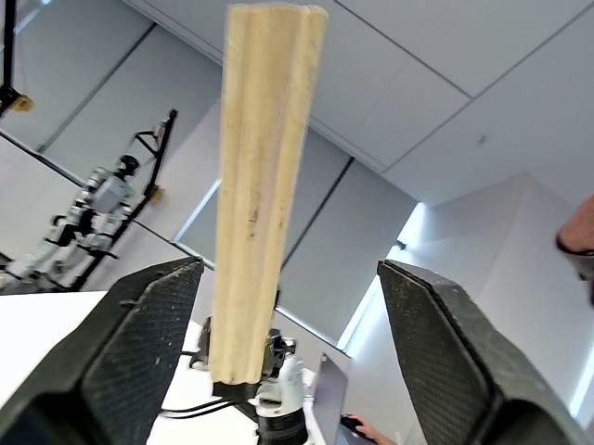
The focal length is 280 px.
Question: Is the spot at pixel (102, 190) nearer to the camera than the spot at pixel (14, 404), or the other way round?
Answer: The spot at pixel (14, 404).

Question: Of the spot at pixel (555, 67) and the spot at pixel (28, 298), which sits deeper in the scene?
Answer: The spot at pixel (555, 67).

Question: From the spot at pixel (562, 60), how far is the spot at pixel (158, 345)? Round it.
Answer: 71in.

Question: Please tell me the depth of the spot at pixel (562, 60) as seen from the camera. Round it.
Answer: 46in.

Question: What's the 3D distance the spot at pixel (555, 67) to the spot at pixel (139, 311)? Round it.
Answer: 71in.

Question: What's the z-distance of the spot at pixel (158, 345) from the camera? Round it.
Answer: 3in.

